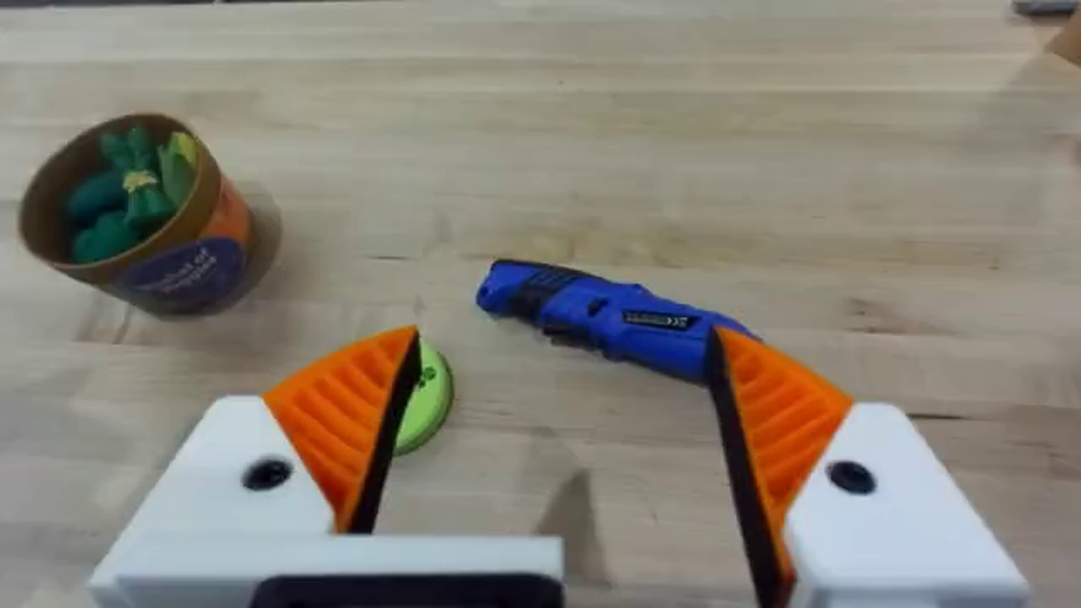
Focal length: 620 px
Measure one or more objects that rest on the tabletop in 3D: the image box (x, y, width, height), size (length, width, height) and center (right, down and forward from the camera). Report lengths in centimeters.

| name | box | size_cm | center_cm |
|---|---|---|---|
| brown cardboard tub | [19, 113, 234, 199] | [13.4, 12.6, 9.8] | [-29.6, -6.3, 48.1] |

